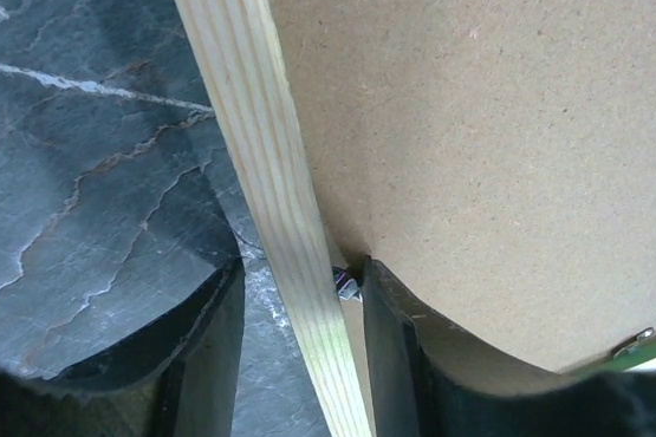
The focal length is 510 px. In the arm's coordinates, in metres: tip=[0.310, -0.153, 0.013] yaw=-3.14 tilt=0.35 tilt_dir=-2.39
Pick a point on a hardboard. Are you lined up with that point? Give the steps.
Hardboard: pixel (543, 67)
Spot straight below the gripper: (302, 269)
Error right in the image ≈ 0.067 m
Error up in the image ≈ 0.053 m
Image right, in the arm's axes = (cos(yaw), sin(yaw)) = (cos(-3.14), sin(-3.14)) = (-1.000, -0.002)
Image up, in the arm's axes = (-sin(yaw), cos(yaw)) = (0.002, -1.000)
Move = error right * image right + error up * image up = 0.067 * (-1.000, -0.002) + 0.053 * (0.002, -1.000) = (-0.067, -0.053) m
Target = tip + move = (0.310, -0.153) + (-0.067, -0.053) = (0.243, -0.206) m
Distance to move = sqrt((-0.067)^2 + (-0.053)^2) = 0.085 m
Lined up (within 0.02 m)? 0.085 >= 0.02, so no
